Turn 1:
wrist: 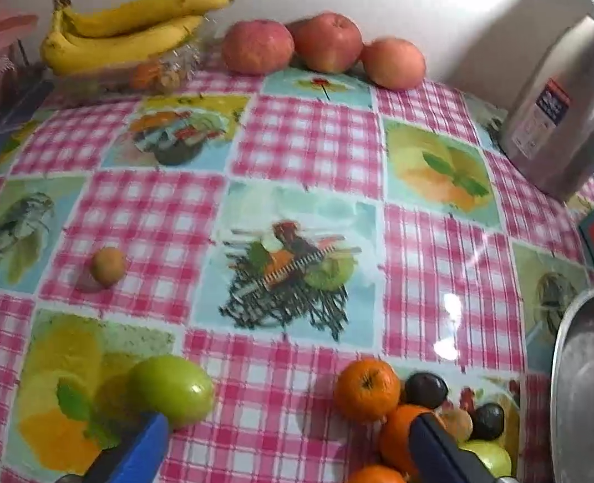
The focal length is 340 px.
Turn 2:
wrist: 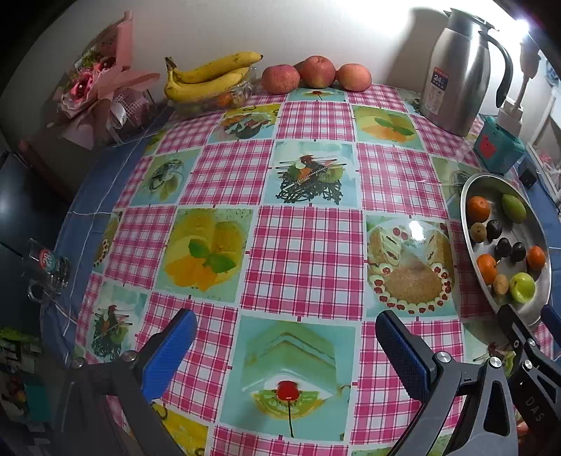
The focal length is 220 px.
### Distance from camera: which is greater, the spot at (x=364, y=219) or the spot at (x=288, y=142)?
The spot at (x=288, y=142).

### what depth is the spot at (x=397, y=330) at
3.3 inches.

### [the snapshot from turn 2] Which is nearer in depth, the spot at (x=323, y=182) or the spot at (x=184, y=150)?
The spot at (x=323, y=182).

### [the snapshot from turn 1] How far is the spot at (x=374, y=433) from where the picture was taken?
6.8 inches.

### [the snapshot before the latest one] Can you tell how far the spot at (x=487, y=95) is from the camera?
15.9 inches.

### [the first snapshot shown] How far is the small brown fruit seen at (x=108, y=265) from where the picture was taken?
7.7 inches.

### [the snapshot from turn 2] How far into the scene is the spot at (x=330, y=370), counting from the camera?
6.8 inches.

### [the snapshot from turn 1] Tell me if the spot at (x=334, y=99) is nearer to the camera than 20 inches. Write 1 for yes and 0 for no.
1

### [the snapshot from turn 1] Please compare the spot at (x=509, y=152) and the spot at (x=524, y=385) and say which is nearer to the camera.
The spot at (x=524, y=385).

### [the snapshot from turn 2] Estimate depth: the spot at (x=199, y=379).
7.0 inches.

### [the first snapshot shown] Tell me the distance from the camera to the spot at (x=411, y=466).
5.6 inches.

